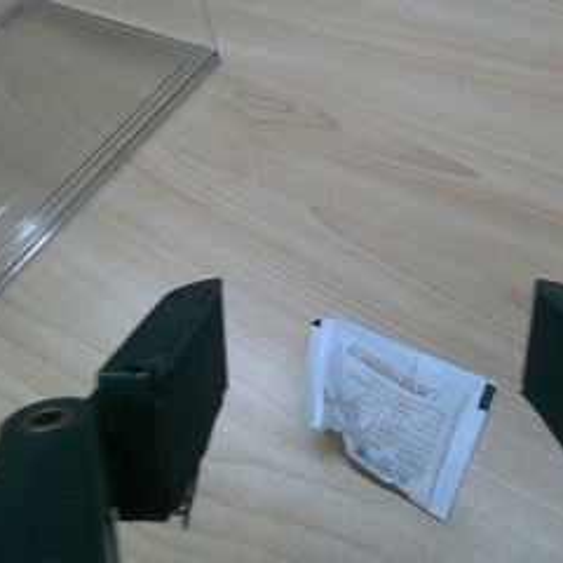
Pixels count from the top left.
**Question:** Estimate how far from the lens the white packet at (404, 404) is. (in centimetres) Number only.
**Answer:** 17.6

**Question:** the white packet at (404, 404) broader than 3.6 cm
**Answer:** Yes.

